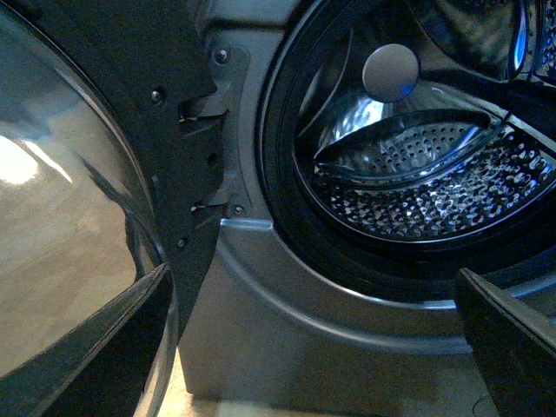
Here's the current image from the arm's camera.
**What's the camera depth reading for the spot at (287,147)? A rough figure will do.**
0.32 m.

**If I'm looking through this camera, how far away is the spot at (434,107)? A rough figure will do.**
0.72 m.

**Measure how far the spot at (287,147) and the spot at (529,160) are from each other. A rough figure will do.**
0.54 m.

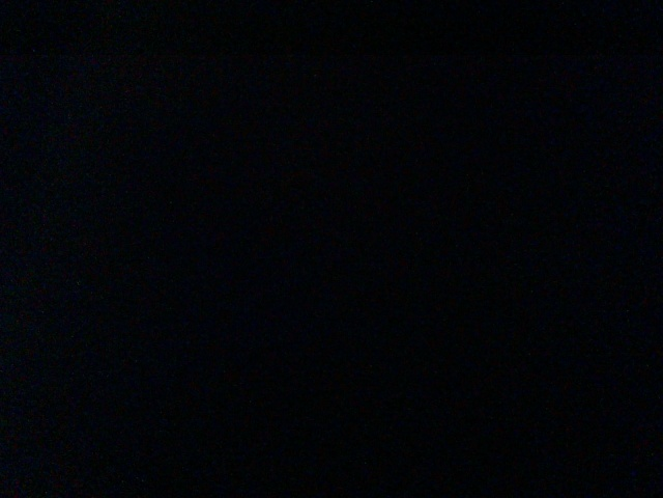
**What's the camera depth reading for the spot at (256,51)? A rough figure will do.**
0.04 m.

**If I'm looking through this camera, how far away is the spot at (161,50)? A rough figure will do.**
0.04 m.

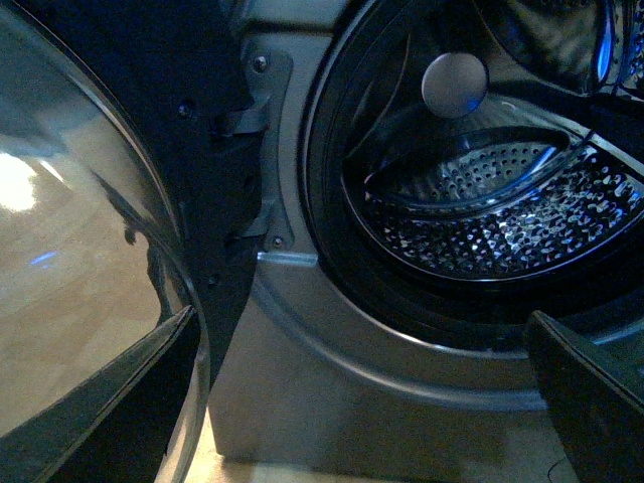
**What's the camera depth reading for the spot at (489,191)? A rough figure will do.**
0.71 m.

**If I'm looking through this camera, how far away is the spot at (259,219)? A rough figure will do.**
0.33 m.

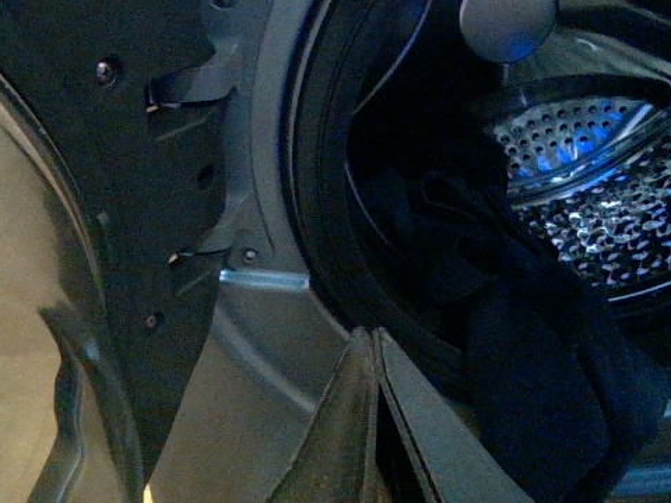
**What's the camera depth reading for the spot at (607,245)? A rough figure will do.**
0.67 m.

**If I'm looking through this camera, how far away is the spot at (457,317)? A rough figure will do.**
0.40 m.

